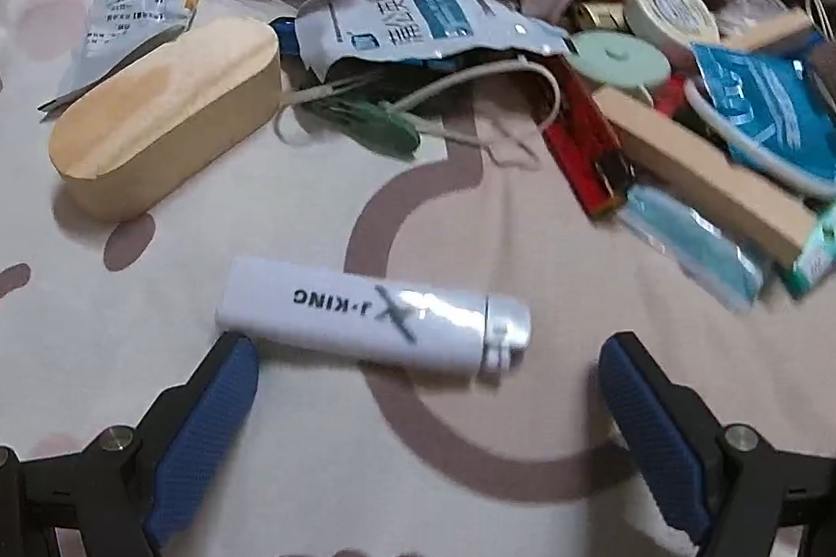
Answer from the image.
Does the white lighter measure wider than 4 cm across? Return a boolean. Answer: False
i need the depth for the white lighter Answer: 11.0 cm.
